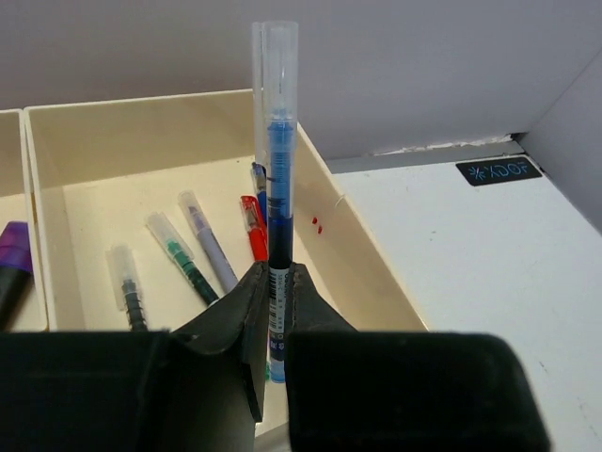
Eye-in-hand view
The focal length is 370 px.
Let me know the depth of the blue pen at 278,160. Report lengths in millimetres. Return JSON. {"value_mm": 129}
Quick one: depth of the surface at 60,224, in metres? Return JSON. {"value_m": 0.230}
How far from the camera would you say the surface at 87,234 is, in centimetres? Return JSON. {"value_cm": 25.8}
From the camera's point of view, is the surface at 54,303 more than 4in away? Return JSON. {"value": true}
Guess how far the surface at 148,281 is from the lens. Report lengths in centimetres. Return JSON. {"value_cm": 24.7}
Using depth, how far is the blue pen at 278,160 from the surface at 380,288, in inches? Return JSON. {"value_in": 4.6}
